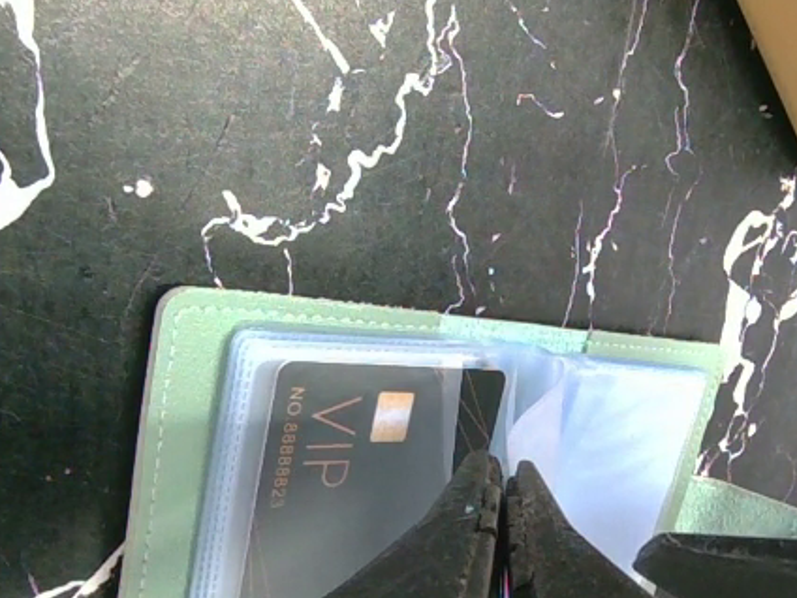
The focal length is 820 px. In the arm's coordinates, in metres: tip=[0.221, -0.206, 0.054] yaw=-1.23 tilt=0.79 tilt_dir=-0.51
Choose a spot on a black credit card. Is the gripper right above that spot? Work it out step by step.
Black credit card: pixel (359, 457)
Where the gripper would land: (398, 401)
Gap right in the image ≈ -0.010 m
Gap up in the image ≈ -0.010 m
Image right, in the arm's axes = (cos(yaw), sin(yaw)) = (cos(-1.23), sin(-1.23)) = (0.334, -0.942)
Image up, in the arm's axes = (-sin(yaw), cos(yaw)) = (0.942, 0.334)
Move = gap right * image right + gap up * image up = -0.010 * (0.334, -0.942) + (-0.010) * (0.942, 0.334) = (-0.013, 0.006) m
Target = tip + move = (0.221, -0.206) + (-0.013, 0.006) = (0.208, -0.200) m
Length of the move = sqrt((-0.013)^2 + 0.006^2) = 0.014 m
Lined up (within 0.02 m)? 0.014 < 0.02, so yes
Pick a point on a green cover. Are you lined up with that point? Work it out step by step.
Green cover: pixel (203, 313)
Where the gripper would land: (398, 401)
Gap right in the image ≈ -0.037 m
Gap up in the image ≈ 0.027 m
Image right, in the arm's axes = (cos(yaw), sin(yaw)) = (cos(-1.23), sin(-1.23)) = (0.334, -0.942)
Image up, in the arm's axes = (-sin(yaw), cos(yaw)) = (0.942, 0.334)
Move = gap right * image right + gap up * image up = -0.037 * (0.334, -0.942) + 0.027 * (0.942, 0.334) = (0.013, 0.044) m
Target = tip + move = (0.221, -0.206) + (0.013, 0.044) = (0.234, -0.162) m
Length of the move = sqrt(0.013^2 + 0.044^2) = 0.046 m
Lined up (within 0.02 m)? 0.046 >= 0.02, so no
